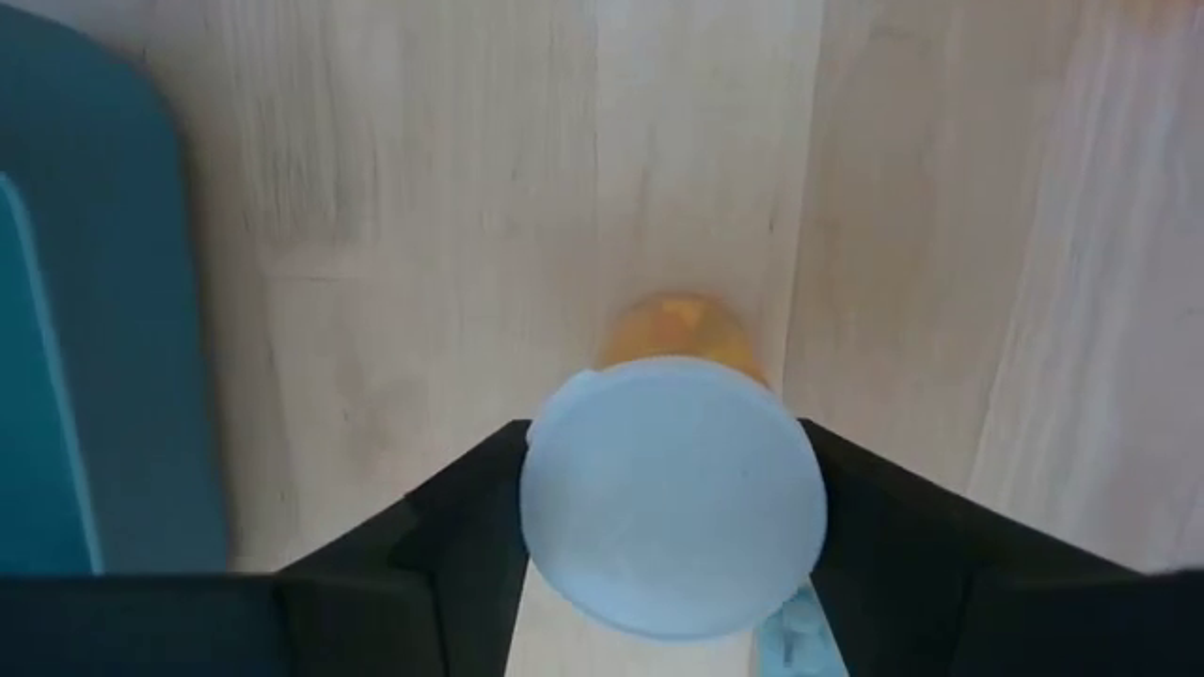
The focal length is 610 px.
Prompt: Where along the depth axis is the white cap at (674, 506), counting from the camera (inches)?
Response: The white cap at (674, 506) has a depth from the camera of 3.4 in.

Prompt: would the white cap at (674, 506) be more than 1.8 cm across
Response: Yep

